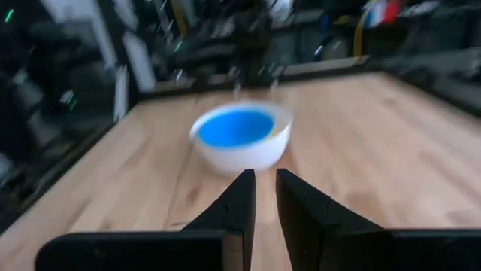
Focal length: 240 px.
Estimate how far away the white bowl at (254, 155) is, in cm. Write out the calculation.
True size ~ 13.8 cm
Opposite edges: (194, 143), (289, 131)
Size in pixels = sqrt((289 - 194)**2 + (143 - 131)**2) = 96 px
Depth = focal length * true size / size in pixels = 240 * 13.8 / 96 = 34.5 cm
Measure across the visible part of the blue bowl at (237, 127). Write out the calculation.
True size ~ 11.8 cm
Opposite edges: (199, 131), (273, 125)
Size in pixels = sqrt((273 - 199)**2 + (131 - 125)**2) = 74 px
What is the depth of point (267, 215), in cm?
29.0
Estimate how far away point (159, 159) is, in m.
0.437
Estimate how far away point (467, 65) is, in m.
0.626
